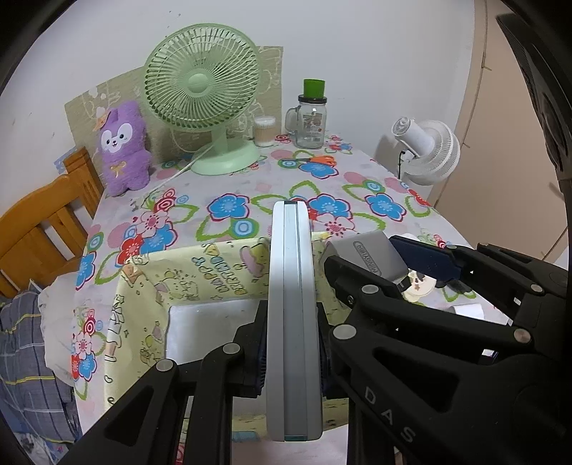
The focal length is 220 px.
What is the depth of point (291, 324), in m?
0.08
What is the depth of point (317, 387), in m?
0.07
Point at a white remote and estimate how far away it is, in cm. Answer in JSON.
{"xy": [293, 304], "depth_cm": 8.9}
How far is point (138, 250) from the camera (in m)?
0.30
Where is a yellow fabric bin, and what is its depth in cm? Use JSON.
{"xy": [150, 286], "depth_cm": 19.0}
